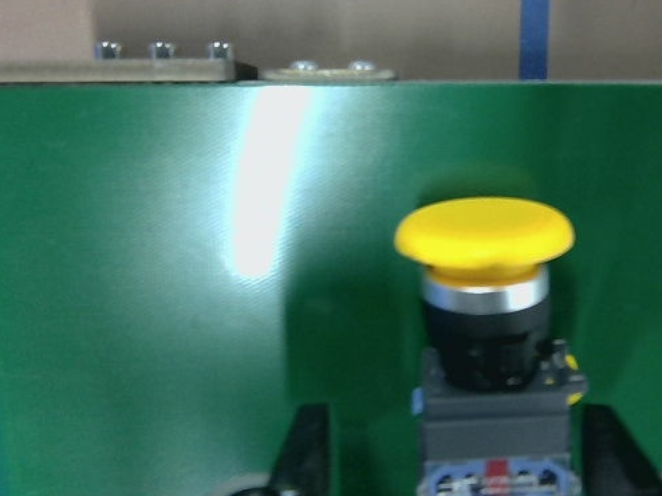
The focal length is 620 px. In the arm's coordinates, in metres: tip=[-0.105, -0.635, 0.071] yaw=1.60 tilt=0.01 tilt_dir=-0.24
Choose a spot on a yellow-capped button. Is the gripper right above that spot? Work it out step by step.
Yellow-capped button: pixel (487, 240)
Where the gripper would land: (463, 433)
Error right in the image ≈ 0.006 m
Error up in the image ≈ 0.053 m
Image right, in the arm's axes = (cos(yaw), sin(yaw)) = (cos(1.60), sin(1.60)) = (-0.029, 1.000)
Image up, in the arm's axes = (-sin(yaw), cos(yaw)) = (-1.000, -0.029)
Move = error right × image right + error up × image up = 0.006 × (-0.029, 1.000) + 0.053 × (-1.000, -0.029) = (-0.053, 0.004) m
Target = tip + move = (-0.105, -0.635) + (-0.053, 0.004) = (-0.158, -0.631) m
Distance to move = √((-0.053)² + 0.004²) = 0.053 m
Lined up (within 0.02 m)? 0.053 ≥ 0.02, so no
